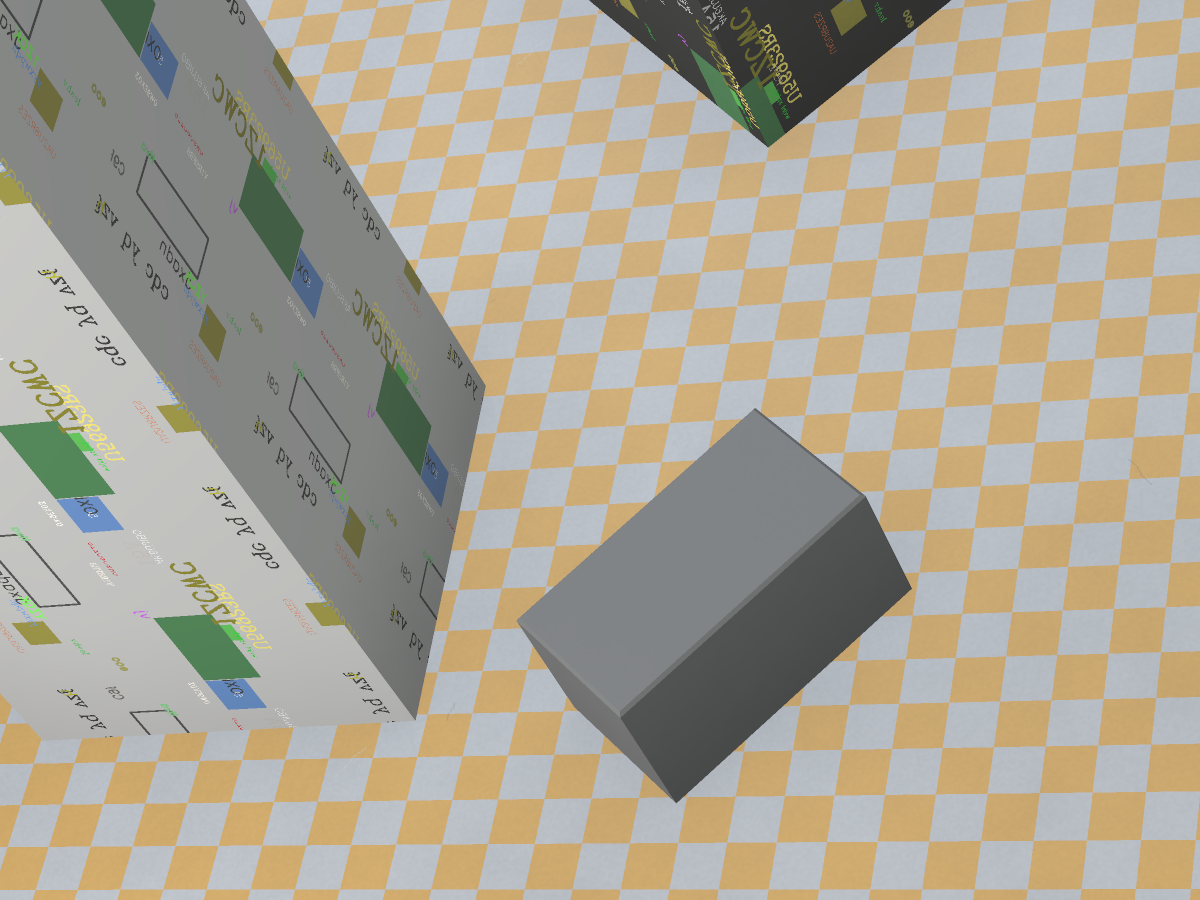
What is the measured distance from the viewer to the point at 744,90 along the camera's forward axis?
2.001 feet

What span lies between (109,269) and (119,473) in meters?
0.046

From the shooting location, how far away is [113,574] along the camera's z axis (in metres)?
0.547

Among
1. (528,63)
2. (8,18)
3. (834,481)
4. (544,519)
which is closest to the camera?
(8,18)

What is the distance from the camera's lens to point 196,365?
20.03 inches

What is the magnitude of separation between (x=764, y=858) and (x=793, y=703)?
0.093 ft

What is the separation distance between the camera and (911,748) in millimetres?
535

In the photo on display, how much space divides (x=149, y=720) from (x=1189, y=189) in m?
0.202

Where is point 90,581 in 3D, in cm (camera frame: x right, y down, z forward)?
(-8.3, 2.1, 55.0)

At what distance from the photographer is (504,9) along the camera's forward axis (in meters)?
0.670

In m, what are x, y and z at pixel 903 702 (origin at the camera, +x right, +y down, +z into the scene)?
(0.049, 0.040, 0.541)

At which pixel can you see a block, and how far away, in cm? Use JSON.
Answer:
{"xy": [717, 603], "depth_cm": 52.9}

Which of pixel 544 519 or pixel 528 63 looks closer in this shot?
pixel 544 519

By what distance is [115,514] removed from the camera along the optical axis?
532mm

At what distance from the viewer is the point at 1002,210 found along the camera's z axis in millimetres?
594

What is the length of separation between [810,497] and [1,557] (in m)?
0.132

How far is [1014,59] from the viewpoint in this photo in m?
0.614

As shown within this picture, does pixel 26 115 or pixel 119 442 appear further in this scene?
pixel 119 442
